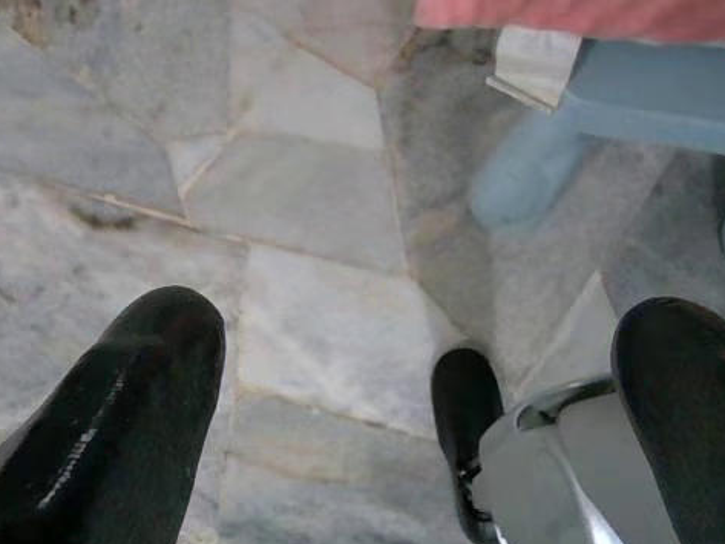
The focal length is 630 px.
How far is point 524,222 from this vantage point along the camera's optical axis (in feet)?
2.047

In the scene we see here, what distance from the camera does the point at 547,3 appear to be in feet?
1.127

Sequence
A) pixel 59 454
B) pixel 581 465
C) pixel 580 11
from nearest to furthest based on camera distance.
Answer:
pixel 59 454, pixel 581 465, pixel 580 11

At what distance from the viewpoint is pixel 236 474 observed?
66.1 cm

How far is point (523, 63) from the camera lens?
0.374m

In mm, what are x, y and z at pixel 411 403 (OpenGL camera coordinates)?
(51, -140, -652)

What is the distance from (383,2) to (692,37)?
1.450ft

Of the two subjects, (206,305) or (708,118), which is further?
(708,118)

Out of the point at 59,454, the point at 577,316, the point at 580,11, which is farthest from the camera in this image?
the point at 577,316

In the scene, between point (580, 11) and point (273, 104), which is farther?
point (273, 104)

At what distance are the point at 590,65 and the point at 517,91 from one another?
0.151 ft

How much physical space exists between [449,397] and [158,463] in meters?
0.568

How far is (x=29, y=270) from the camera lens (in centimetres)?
71.3

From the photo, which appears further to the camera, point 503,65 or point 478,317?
point 478,317

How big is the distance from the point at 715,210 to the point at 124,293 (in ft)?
2.118

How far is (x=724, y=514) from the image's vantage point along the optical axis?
0.238 ft

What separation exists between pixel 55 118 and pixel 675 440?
31.06 inches

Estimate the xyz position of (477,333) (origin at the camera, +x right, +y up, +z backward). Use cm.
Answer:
(12.1, -6.6, -65.4)

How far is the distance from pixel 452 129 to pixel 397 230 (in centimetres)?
12.7

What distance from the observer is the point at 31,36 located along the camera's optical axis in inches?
29.52

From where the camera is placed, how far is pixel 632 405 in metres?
0.097

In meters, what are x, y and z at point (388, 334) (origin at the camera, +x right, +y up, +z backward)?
(0.028, -0.069, -0.663)

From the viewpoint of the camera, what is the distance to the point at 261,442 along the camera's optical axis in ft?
2.175
